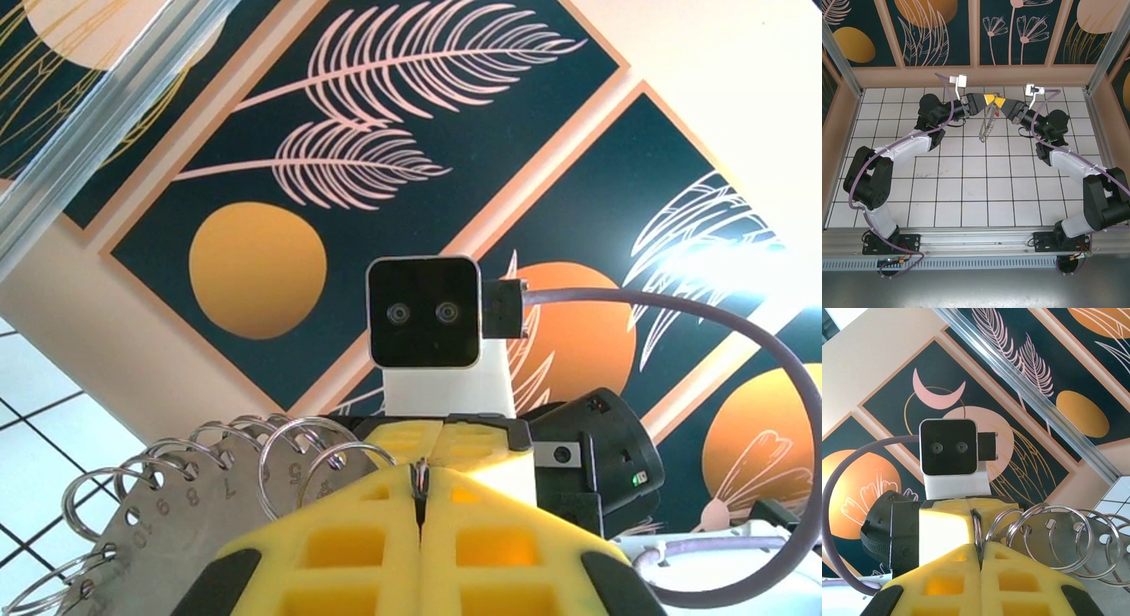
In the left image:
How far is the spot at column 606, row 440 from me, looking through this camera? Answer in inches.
9.6

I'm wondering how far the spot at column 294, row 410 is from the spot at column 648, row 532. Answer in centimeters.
52.0

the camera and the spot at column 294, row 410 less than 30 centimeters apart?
No

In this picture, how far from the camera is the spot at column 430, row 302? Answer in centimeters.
19.2

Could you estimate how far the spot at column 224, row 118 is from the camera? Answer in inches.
24.8

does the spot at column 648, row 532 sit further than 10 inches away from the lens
Yes

